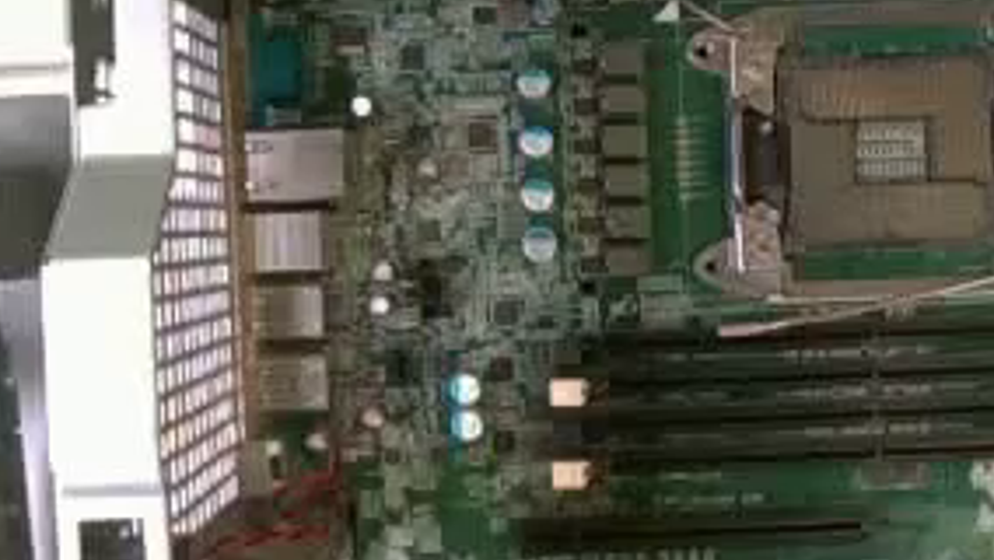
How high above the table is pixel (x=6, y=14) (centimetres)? 0.0 centimetres.
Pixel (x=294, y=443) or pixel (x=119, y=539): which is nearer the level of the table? Pixel (x=294, y=443).
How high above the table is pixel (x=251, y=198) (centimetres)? 4.3 centimetres.
